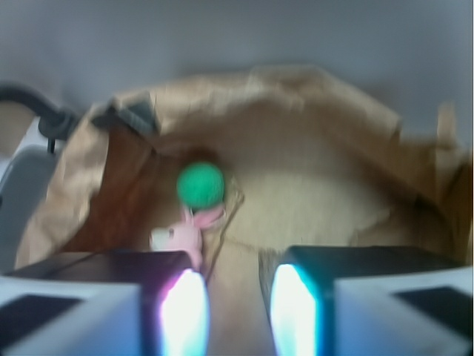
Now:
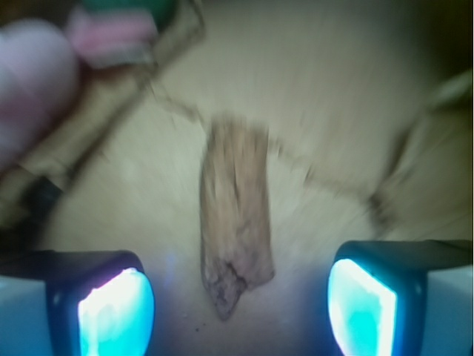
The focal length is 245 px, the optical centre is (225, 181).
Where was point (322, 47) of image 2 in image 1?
[305, 197]
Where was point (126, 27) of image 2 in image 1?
[210, 214]
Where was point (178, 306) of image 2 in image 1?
[262, 342]
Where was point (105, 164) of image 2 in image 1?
[215, 281]
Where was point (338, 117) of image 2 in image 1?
[319, 237]
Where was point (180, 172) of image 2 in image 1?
[250, 279]
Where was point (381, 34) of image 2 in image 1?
[335, 182]
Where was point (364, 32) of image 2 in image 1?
[326, 183]
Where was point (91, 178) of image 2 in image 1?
[210, 289]
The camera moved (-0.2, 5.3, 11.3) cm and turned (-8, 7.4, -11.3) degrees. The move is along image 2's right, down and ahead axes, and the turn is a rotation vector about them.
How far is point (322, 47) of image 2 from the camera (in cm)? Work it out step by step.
Match in image 1: (305, 197)
Lens distortion: too large to triangulate
Estimated depth: about 10.4 cm
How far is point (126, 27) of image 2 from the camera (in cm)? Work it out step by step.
Match in image 1: (210, 214)
Lens distortion: too large to triangulate
Estimated depth: about 9.1 cm
